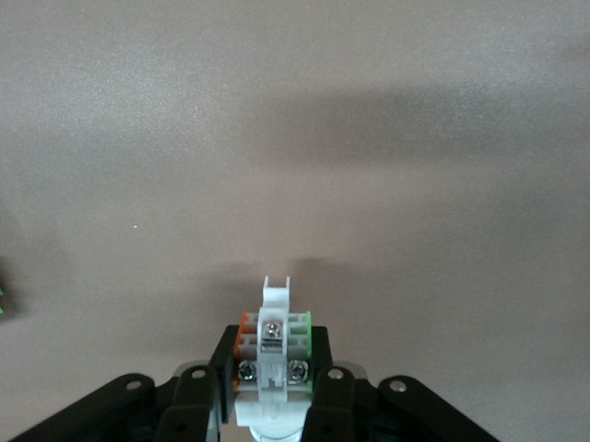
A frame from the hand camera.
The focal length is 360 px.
(1) What is the distance between the camera and the terminal block near (276, 336) (mm)? Tell me briefly.
Solution: The depth is 132 mm.
(2) In this picture, how far from the camera is the spot at (138, 287) (mm)? Tell me briefly.
Solution: It's about 184 mm away.
(3) Please verify whether the lens is less than 91 mm from the spot at (307, 202).
Solution: No
